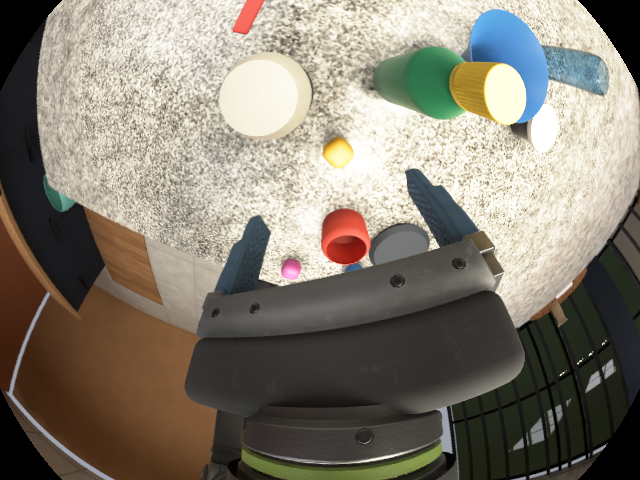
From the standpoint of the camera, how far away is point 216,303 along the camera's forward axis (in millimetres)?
81

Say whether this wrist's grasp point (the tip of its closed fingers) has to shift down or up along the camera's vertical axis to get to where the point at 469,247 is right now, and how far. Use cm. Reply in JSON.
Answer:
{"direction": "down", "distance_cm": 2.9}

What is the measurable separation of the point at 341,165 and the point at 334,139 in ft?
0.105

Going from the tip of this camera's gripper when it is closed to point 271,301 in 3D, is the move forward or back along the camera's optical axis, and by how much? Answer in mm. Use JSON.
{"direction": "back", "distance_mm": 80}

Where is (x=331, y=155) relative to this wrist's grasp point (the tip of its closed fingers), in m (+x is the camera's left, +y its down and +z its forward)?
(-0.004, -0.069, 0.076)

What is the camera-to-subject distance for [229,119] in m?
0.156

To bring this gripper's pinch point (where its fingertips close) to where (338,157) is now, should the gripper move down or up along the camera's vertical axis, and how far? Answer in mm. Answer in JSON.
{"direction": "up", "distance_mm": 67}

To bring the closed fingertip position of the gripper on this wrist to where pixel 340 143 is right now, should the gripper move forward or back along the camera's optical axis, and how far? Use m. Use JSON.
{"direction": "forward", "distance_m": 0.069}

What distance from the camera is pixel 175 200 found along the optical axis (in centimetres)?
30.3

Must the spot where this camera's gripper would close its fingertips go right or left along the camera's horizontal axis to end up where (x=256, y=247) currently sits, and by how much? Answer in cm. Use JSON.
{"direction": "left", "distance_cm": 5.3}

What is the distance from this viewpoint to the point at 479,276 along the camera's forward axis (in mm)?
50

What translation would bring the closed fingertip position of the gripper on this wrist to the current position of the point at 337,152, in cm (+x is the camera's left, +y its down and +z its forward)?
(-1.1, -7.2, 7.3)

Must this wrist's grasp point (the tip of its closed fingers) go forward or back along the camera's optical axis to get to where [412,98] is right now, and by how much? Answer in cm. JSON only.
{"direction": "back", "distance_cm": 3.5}

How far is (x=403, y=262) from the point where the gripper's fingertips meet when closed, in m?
0.095

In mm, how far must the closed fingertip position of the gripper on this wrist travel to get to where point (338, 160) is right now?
103

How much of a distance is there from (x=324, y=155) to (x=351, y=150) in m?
0.032

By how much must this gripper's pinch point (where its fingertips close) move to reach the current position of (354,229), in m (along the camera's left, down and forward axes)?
(-0.037, 0.013, 0.128)

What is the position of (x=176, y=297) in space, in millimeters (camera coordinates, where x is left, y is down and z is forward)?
(1888, 757, 2285)

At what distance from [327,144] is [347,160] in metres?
0.030

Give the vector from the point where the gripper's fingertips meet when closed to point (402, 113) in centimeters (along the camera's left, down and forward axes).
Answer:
(-9.3, -13.0, 6.6)
